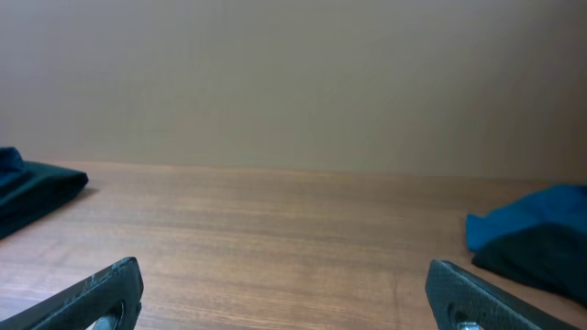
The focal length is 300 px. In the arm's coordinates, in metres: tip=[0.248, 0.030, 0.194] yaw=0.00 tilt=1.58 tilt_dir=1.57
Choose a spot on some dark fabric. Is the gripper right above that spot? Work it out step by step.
Dark fabric: at (537, 256)
Going straight down, the gripper lands: below the image
Error right in the image ~ 0.291 m
Error up in the image ~ 0.206 m
Image right, in the arm's axes = (cos(yaw), sin(yaw)) = (cos(0.00), sin(0.00)) = (1.000, 0.000)
Image up, in the arm's axes = (-sin(yaw), cos(yaw)) = (0.000, 1.000)
Move = error right * image right + error up * image up = 0.291 * (1.000, 0.000) + 0.206 * (0.000, 1.000) = (0.291, 0.206) m
Target = tip + move = (0.248, 0.030) + (0.291, 0.206) = (0.539, 0.236) m
Length of the move = sqrt(0.291**2 + 0.206**2) = 0.357 m
Lined up (within 0.02 m)? 0.357 >= 0.02, so no
